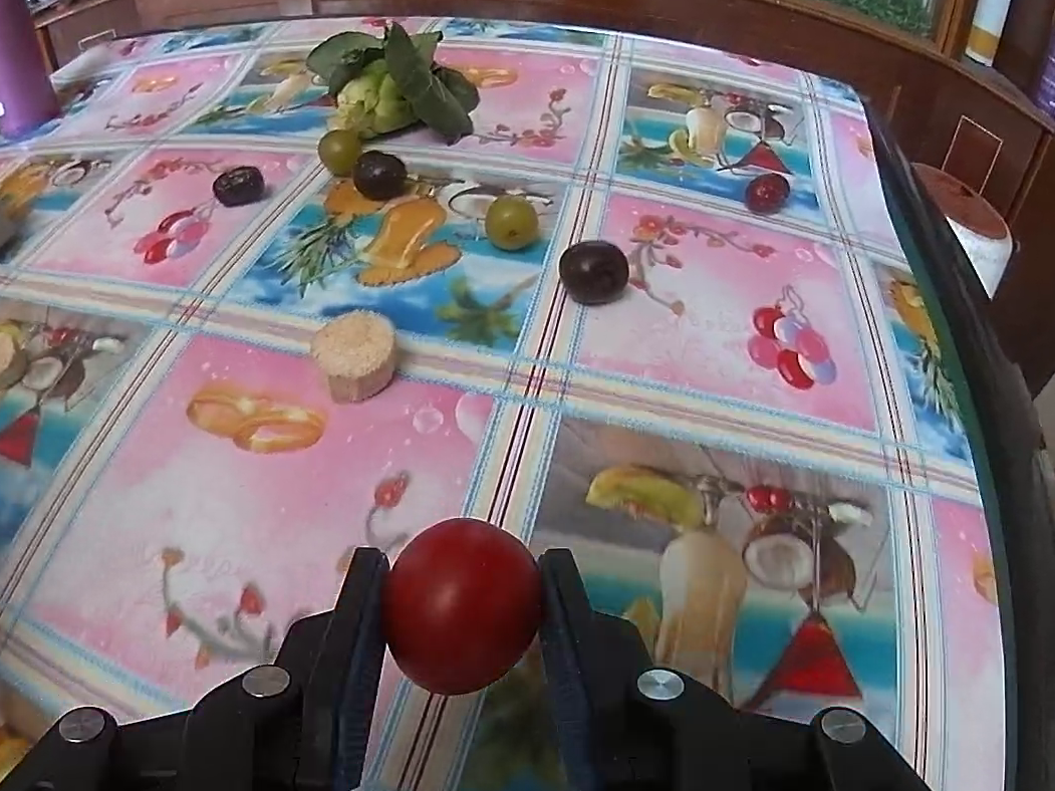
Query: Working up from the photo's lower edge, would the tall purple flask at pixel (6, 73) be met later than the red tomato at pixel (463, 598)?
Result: Yes
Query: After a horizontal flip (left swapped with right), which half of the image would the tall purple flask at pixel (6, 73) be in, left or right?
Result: Right
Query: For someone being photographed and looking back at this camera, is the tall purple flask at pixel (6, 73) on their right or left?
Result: Right
